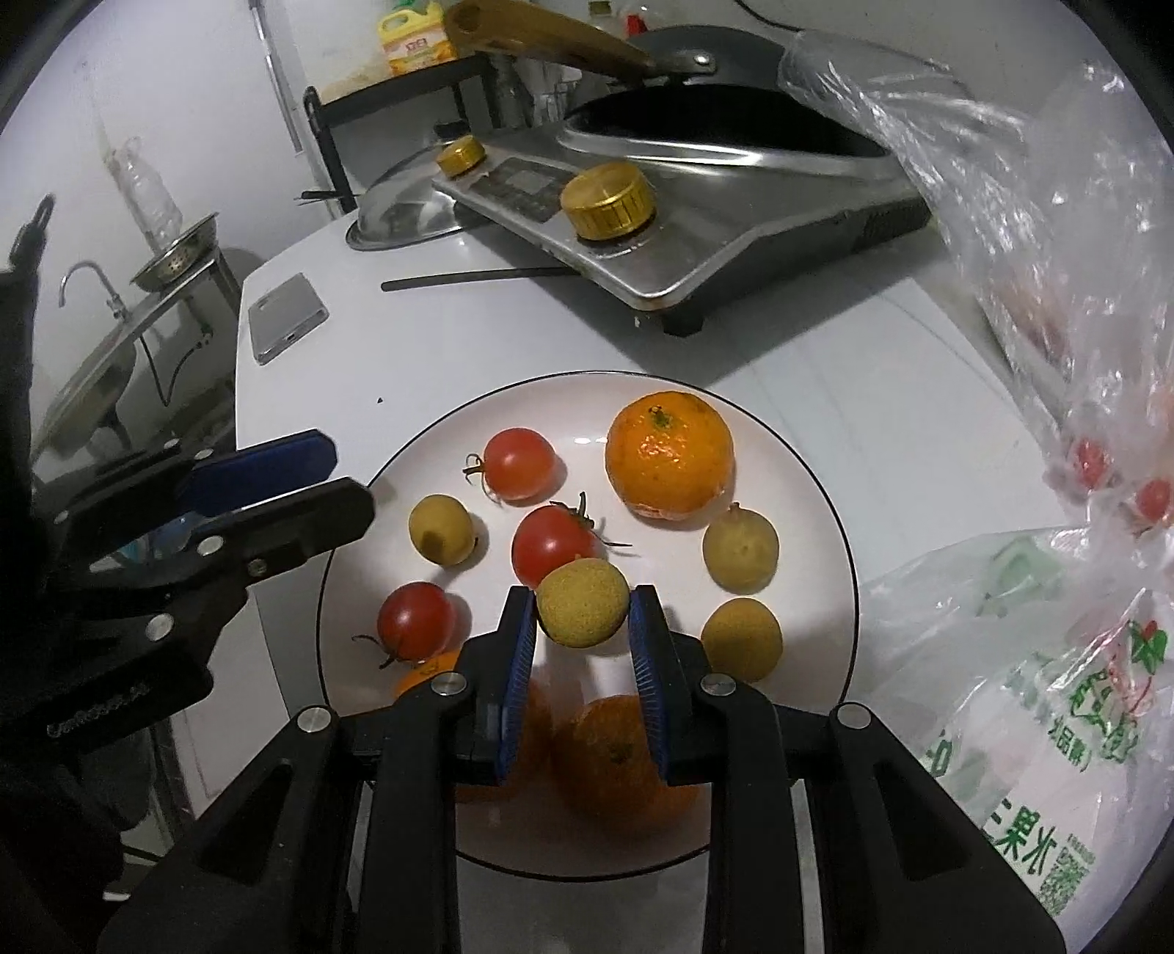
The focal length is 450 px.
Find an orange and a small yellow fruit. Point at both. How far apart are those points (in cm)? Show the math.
Orange: pixel (670, 448), depth ≈ 13.8 cm
Small yellow fruit: pixel (585, 597), depth ≈ 11.3 cm
Offset in the image plane ≈ 4.8 cm
Depth offset = 13.8 - 11.3 = 2.5 cm
Total distance = sqrt(offset in the image plane^2 + depth offset^2) = sqrt(4.8^2 + 2.5^2) = 5.4 cm
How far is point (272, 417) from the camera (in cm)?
26.1
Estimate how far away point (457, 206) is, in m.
0.401
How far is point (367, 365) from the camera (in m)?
0.271
